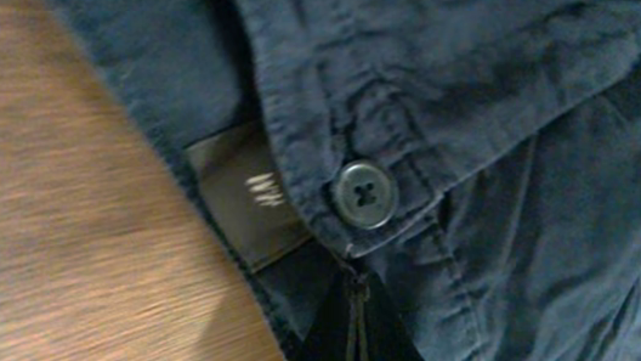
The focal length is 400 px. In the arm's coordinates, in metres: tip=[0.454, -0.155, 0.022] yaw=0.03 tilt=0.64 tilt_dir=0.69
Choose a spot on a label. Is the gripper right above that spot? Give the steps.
Label: at (245, 196)
Going straight down, the gripper lands at: (327, 269)
Offset right in the picture ≈ -0.020 m
Offset up in the picture ≈ 0.022 m
Picture right, in the arm's axes = (cos(yaw), sin(yaw)) = (cos(0.03), sin(0.03)) = (1.000, 0.030)
Picture up, in the arm's axes = (-sin(yaw), cos(yaw)) = (-0.030, 1.000)
Move = offset right * picture right + offset up * picture up = -0.020 * (1.000, 0.030) + 0.022 * (-0.030, 1.000) = (-0.021, 0.021) m
Goal = tip + move = (0.454, -0.155) + (-0.021, 0.021) = (0.433, -0.134) m
Length of the move = sqrt((-0.021)^2 + 0.021^2) = 0.030 m
Lined up (within 0.02 m)? 0.030 >= 0.02, so no
